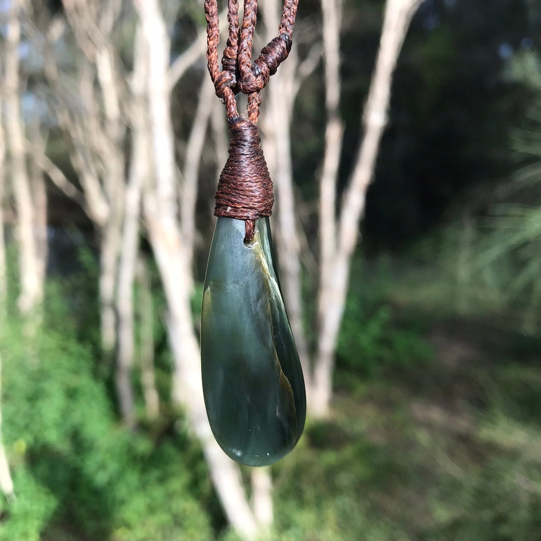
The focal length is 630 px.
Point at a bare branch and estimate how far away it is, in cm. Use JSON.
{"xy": [190, 55], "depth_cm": 294.0}
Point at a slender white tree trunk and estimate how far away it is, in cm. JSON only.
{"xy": [132, 235], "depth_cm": 324.9}
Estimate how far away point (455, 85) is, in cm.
461.5
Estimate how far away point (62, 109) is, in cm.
351.4
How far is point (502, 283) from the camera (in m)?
3.556
